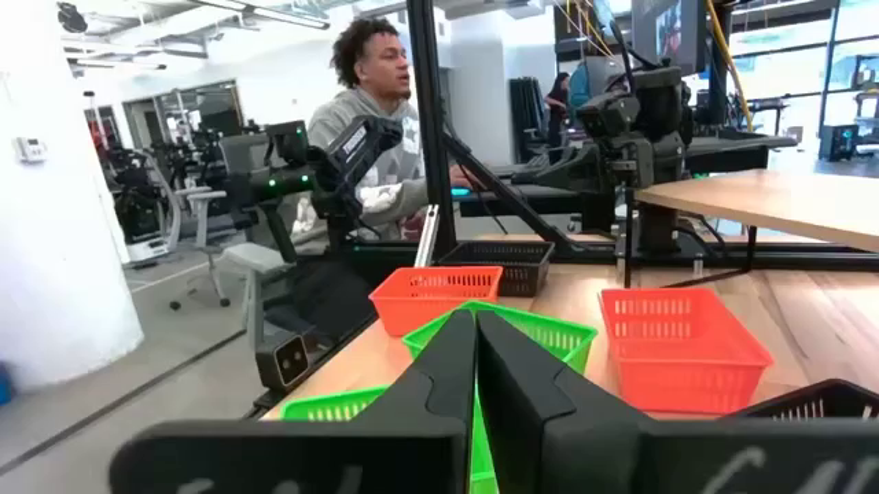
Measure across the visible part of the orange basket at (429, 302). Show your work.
True size ~ 17.1 cm
Edge pixels: (377, 311), (498, 266)
Size in the image = sqrt((498 - 377)**2 + (311 - 266)**2) = 129 px
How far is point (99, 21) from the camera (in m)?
3.965
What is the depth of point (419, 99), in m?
0.772
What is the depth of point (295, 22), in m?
4.366
